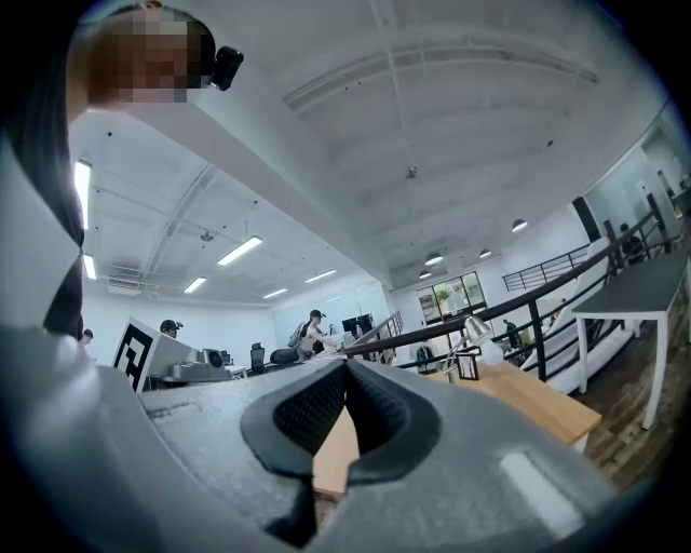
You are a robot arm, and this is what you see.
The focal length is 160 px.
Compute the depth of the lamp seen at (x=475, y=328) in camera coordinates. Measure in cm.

32.5 centimeters

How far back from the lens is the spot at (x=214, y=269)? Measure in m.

4.449 meters

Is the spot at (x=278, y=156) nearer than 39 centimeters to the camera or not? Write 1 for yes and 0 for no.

0

